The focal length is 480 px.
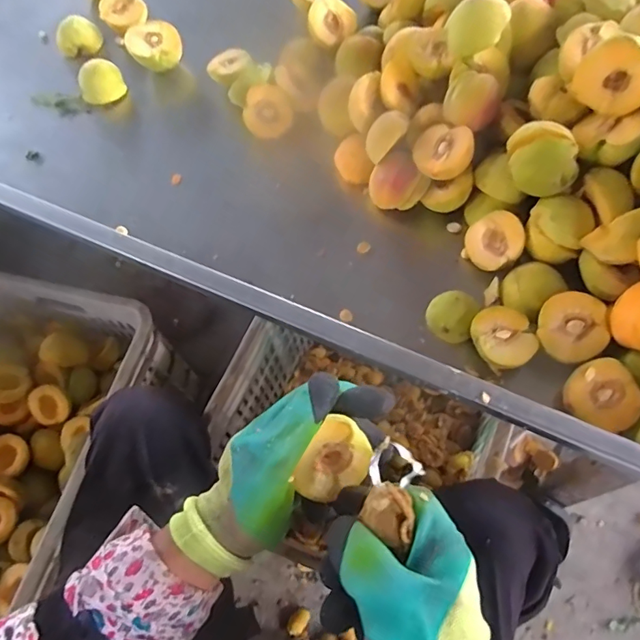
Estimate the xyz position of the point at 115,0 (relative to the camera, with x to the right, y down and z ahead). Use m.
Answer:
(-0.293, -0.454, 0.766)

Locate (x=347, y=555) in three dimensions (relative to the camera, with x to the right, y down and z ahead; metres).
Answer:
(0.016, 0.133, 0.257)

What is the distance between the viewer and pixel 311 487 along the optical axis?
12.54 inches

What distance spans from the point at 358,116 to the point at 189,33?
1.575ft

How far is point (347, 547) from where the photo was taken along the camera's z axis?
261 mm

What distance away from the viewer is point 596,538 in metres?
0.74

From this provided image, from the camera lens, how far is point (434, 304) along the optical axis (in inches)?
19.39

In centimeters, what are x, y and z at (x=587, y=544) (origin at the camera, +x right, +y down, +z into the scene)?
(44.2, 37.1, 73.7)

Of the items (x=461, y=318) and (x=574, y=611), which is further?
(x=574, y=611)

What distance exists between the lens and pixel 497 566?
0.34 metres

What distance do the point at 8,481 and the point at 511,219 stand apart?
73.0 cm

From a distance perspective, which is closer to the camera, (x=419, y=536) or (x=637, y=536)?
(x=419, y=536)

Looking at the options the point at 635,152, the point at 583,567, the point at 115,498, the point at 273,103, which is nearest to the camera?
the point at 115,498

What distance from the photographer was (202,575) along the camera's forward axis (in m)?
0.30

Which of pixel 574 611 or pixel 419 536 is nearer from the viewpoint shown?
pixel 419 536

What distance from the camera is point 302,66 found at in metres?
0.67

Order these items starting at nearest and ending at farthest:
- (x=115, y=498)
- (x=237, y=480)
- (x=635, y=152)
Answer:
(x=237, y=480) < (x=115, y=498) < (x=635, y=152)

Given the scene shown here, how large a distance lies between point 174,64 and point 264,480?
640 mm

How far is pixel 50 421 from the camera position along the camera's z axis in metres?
0.69

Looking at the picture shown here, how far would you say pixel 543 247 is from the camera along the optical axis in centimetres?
47.8

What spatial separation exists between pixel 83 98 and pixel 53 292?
297mm

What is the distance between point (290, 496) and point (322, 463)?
3.1cm
